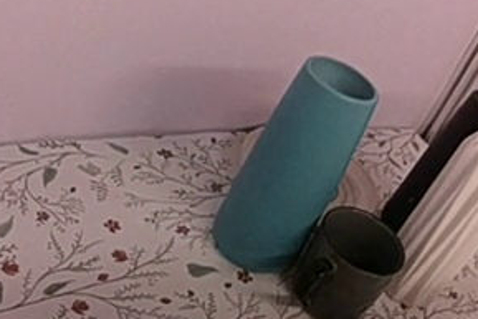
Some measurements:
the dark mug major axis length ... 12 cm
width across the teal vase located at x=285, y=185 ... 9 cm
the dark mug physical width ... 8 cm
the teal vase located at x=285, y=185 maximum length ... 22 cm
